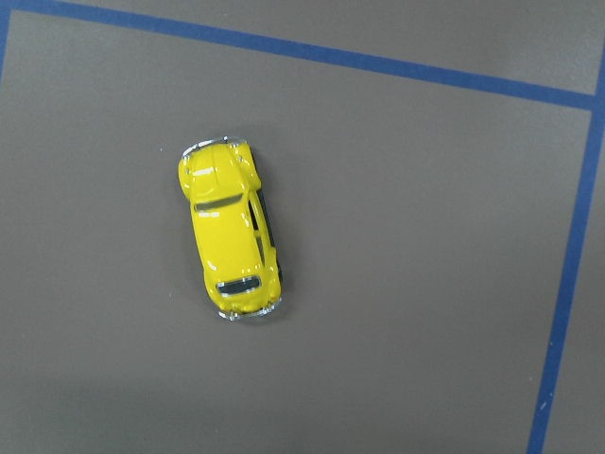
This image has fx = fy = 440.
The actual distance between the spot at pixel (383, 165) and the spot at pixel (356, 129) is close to 3 cm.
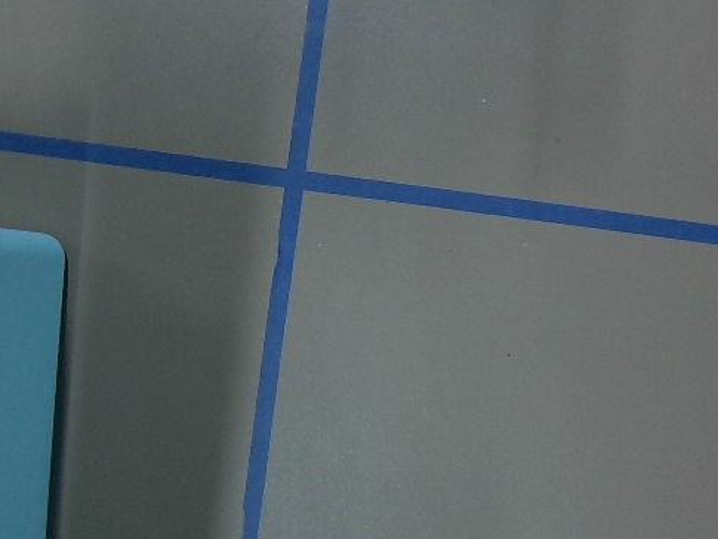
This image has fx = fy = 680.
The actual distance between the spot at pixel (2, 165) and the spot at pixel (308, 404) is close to 21 cm.
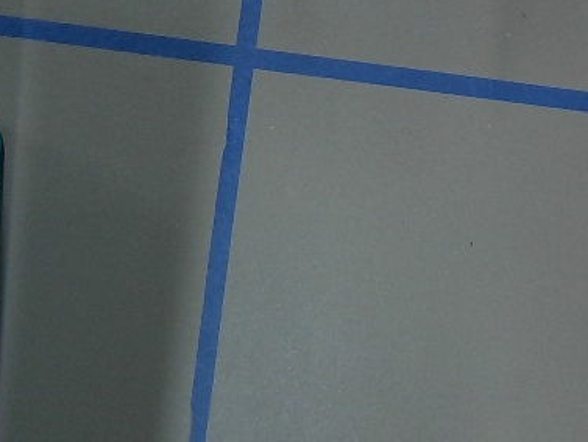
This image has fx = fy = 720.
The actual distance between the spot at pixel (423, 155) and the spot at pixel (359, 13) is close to 8 cm.
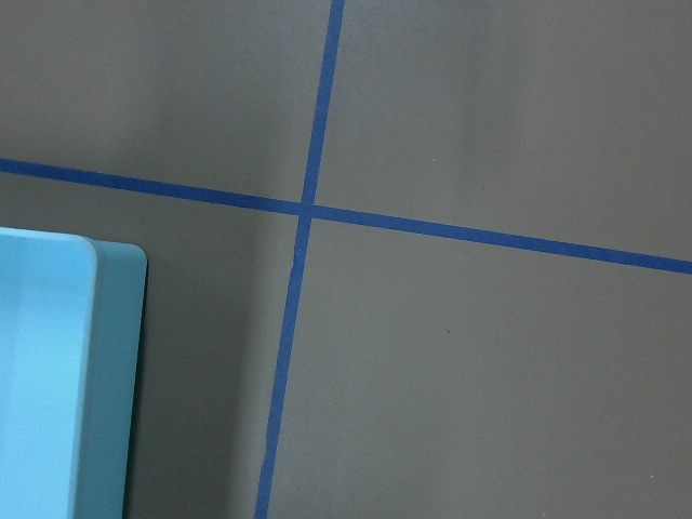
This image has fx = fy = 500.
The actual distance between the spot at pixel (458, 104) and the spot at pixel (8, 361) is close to 41 cm.
